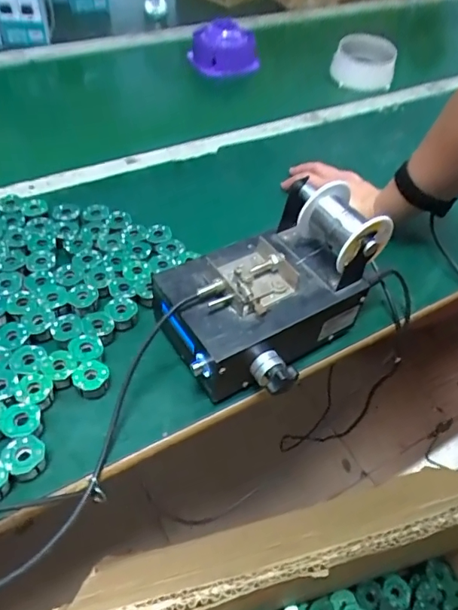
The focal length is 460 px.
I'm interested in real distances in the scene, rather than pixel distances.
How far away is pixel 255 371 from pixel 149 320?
143mm

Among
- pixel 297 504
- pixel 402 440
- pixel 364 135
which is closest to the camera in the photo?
pixel 364 135

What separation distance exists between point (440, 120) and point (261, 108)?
0.90 meters

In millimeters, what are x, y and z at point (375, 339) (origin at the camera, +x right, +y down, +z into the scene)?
(163, 38, 510)

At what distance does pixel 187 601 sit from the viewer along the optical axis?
0.29 metres

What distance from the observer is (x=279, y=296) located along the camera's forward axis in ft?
1.41

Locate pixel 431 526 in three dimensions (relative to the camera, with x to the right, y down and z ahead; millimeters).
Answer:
(146, 159, 331)

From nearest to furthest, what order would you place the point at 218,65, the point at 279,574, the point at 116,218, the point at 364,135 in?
the point at 279,574
the point at 116,218
the point at 364,135
the point at 218,65

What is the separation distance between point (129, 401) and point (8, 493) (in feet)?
0.40

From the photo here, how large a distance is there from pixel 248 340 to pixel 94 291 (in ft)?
0.62

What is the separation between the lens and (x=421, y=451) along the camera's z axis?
49.69 inches

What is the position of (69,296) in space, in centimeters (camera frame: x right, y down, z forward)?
(-16.7, -0.9, 48.2)

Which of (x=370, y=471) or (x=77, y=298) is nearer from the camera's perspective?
(x=77, y=298)

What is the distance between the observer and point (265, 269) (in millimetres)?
446

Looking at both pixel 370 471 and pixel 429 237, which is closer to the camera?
pixel 429 237

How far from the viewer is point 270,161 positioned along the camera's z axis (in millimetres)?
771

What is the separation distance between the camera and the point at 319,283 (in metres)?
0.45

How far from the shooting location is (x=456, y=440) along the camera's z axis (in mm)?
1300

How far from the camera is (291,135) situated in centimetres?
79.2

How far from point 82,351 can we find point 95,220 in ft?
0.67

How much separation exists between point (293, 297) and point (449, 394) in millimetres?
1128

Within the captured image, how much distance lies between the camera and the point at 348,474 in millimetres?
1186

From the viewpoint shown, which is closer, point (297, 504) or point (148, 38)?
point (148, 38)
